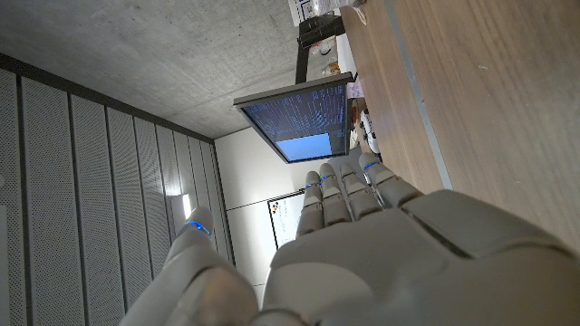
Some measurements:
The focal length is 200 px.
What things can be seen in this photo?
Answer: A grey robot hand, a monitor, a wooden surface, a whiteboard, grey wall panels and a concrete surface are in view.
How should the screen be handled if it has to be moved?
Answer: Hold it by its frame or stand, avoid pressing on the display, and watch for any attached cables.
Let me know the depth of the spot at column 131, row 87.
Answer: Its depth is about 4.7 feet.
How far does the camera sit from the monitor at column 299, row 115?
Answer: Approximately 2.4 feet.
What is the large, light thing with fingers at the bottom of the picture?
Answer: It is a grey robotic hand with blue bands on its fingers.
